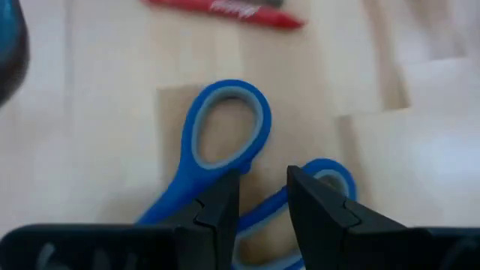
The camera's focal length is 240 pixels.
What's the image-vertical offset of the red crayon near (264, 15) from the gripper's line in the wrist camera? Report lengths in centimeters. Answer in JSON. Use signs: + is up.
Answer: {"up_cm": 7.0}
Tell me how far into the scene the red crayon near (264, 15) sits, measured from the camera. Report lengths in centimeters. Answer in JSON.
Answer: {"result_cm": 10.6}
